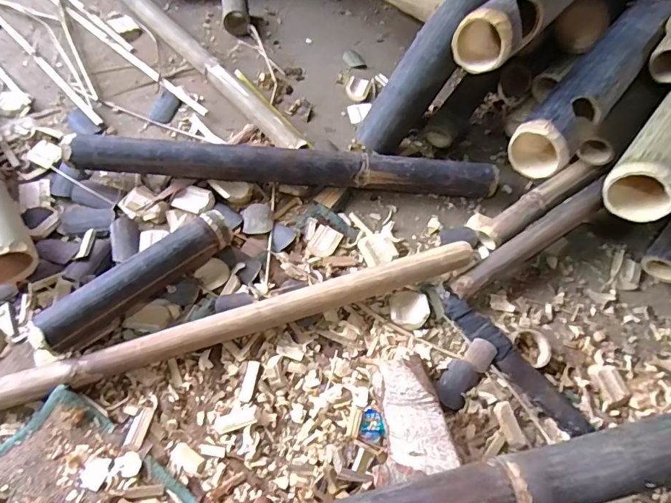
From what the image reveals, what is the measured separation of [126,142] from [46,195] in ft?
0.499

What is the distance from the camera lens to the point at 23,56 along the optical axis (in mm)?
765

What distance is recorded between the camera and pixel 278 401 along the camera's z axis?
0.540m

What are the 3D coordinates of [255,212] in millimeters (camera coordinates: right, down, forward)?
(-123, -59, 658)

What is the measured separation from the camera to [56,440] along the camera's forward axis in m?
0.484

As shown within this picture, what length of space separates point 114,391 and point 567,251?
0.682 m

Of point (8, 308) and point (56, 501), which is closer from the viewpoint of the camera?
point (56, 501)

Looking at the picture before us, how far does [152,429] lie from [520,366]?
470 millimetres

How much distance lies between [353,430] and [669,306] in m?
0.512

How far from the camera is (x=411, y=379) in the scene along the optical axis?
1.671ft

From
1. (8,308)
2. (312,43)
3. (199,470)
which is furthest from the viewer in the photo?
(312,43)

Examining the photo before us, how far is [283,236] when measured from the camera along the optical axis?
25.50 inches

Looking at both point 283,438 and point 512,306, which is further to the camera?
point 512,306

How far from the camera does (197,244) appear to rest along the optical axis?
570 mm

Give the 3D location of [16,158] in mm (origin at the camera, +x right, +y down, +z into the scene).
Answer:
(-508, -148, 669)

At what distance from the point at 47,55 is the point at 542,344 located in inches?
38.01

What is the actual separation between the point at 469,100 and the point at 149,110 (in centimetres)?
55.5

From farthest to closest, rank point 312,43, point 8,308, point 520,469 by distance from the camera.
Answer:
point 312,43 → point 8,308 → point 520,469

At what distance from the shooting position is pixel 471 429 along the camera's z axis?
1.787ft

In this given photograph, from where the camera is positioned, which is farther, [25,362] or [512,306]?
[512,306]

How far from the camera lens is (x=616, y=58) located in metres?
0.555

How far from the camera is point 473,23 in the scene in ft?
1.697

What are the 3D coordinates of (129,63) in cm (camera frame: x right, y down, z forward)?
(-38.8, -35.3, 79.8)
